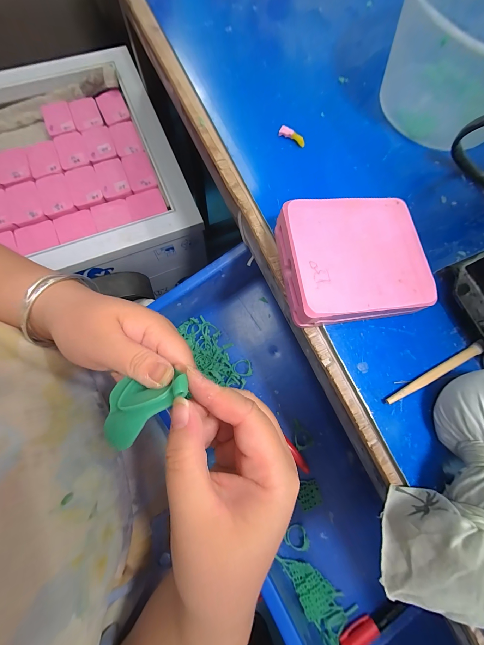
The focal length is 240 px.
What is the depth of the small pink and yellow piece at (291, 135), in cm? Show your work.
Edges: (278, 129), (304, 143)
True span ≈ 2.7 cm
Span in pixels = √((304 − 278)² + (143 − 129)²) = 30 px
Depth = focal length × true span ÷ span in pixels = 240 × 2.7 ÷ 30 = 21.6 cm
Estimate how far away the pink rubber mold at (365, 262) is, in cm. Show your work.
Edges: (280, 264), (429, 264)
True span ≈ 10.9 cm
Span in pixels = 429 − 280 = 149 px
Depth = focal length × true span ÷ span in pixels = 240 × 10.9 ÷ 149 = 17.6 cm
